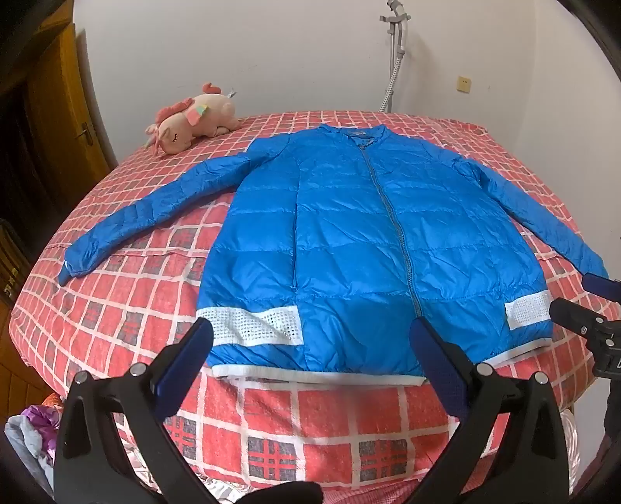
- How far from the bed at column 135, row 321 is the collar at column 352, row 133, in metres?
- Around 0.594 metres.
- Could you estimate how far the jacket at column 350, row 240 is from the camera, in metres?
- The jacket at column 350, row 240 sits about 0.268 metres away.
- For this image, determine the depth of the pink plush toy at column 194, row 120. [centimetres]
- 54.3 centimetres, roughly.
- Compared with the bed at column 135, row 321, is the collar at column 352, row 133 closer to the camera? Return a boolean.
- False
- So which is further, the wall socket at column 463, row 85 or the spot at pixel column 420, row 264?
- The wall socket at column 463, row 85, it's more distant.
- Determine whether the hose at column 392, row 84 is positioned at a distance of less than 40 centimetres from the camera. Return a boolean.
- False
